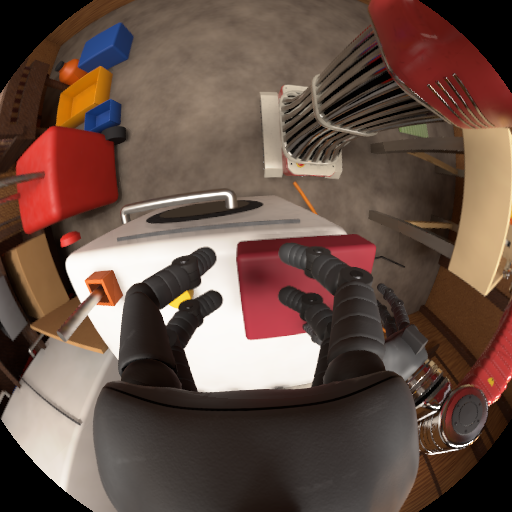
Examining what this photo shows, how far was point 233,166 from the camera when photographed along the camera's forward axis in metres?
1.021

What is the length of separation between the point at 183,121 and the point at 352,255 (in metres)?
1.210

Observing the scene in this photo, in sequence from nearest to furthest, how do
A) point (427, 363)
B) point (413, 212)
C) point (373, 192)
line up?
1. point (427, 363)
2. point (373, 192)
3. point (413, 212)

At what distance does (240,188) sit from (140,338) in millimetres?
1128

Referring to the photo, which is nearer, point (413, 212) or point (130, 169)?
point (130, 169)

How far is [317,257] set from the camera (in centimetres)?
10.1

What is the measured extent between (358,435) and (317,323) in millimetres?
92

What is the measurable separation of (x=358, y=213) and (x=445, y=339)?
2.121 m

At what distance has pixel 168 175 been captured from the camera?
0.998 metres

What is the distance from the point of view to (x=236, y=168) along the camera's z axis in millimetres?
1028

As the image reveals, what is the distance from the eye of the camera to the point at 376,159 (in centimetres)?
103.6

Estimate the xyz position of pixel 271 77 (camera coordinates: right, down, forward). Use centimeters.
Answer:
(10.0, -115.7, 77.8)

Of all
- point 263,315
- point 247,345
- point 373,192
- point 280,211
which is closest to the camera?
point 263,315

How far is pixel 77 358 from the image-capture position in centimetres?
57.6

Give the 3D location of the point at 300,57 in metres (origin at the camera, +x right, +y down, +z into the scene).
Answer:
(0.310, -1.384, 0.698)

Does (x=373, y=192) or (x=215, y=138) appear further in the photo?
(x=373, y=192)

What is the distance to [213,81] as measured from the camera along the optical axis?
76.4cm

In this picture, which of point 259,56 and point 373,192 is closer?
point 259,56

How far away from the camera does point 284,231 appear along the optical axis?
0.355 meters

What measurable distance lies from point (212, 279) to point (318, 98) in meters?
0.603

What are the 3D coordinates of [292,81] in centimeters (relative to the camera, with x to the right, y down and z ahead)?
(24.0, -114.9, 79.4)

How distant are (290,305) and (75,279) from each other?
558mm

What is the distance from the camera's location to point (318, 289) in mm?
237
